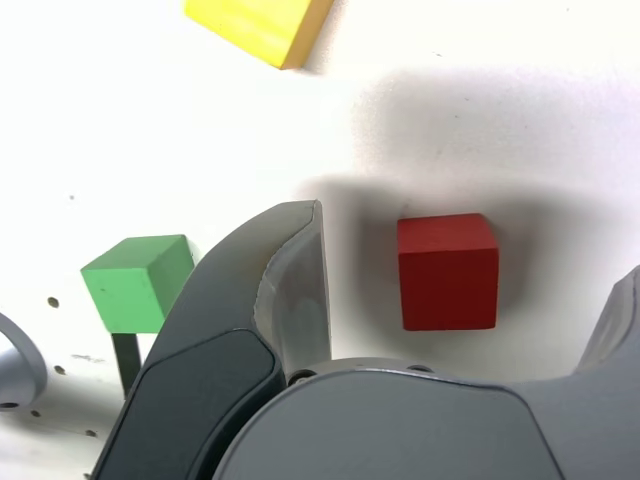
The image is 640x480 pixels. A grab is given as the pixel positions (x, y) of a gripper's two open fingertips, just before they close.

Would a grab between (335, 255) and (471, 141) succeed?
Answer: No

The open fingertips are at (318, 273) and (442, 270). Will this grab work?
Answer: No

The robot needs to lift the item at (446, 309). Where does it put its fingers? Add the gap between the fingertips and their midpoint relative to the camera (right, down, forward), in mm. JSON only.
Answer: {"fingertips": [[376, 261], [509, 256]], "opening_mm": 62, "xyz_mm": [60, 9, 190]}

